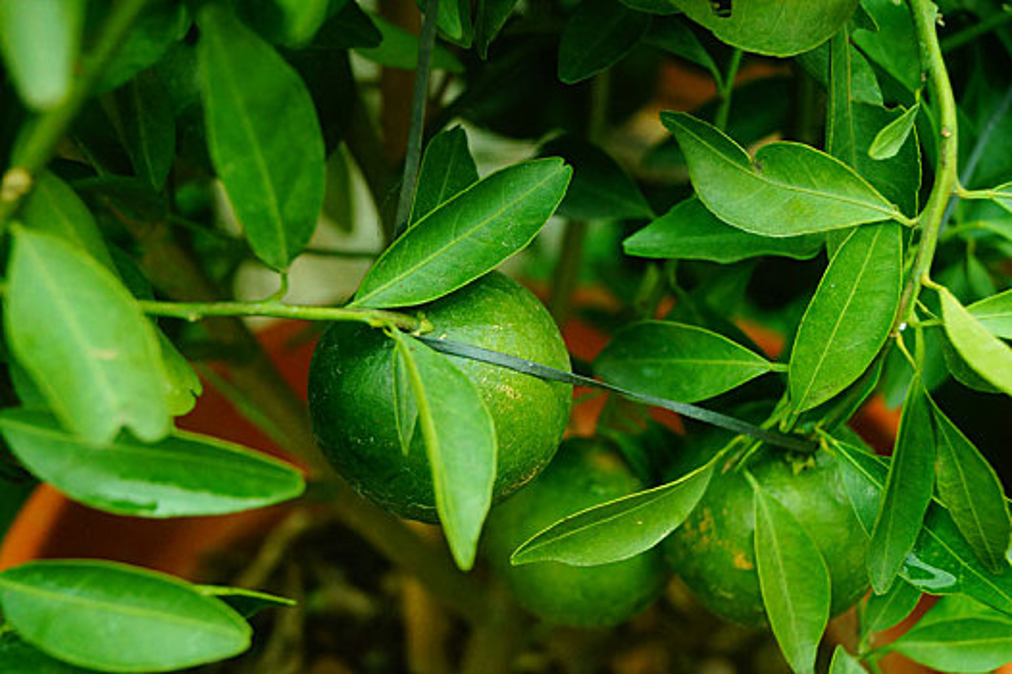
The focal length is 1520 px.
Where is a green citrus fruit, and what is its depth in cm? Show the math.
Location: (499, 388)
Edges: (316, 438), (564, 351)
Size in the image = √((564 − 316)² + (438 − 351)²) = 263 px
Real size ≈ 5.5 cm
Distance = focal length × real size / size in the image = 1520 × 5.5 / 263 = 31.8 cm
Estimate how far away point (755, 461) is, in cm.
36.5
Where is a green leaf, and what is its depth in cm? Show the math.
Location: (774, 183)
Edges: (660, 118), (899, 214)
Size in the image = √((899 − 660)² + (214 − 118)²) = 258 px
Real size ≈ 5.3 cm
Distance = focal length × real size / size in the image = 1520 × 5.3 / 258 = 31.2 cm
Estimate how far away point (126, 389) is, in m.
0.245
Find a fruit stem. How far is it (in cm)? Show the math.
Location: (285, 311)
Edges: (139, 303), (431, 326)
Size in the image = √((431 − 139)² + (326 − 303)²) = 293 px
Real size ≈ 5.5 cm
Distance = focal length × real size / size in the image = 1520 × 5.5 / 293 = 28.5 cm
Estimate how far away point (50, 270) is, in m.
0.247
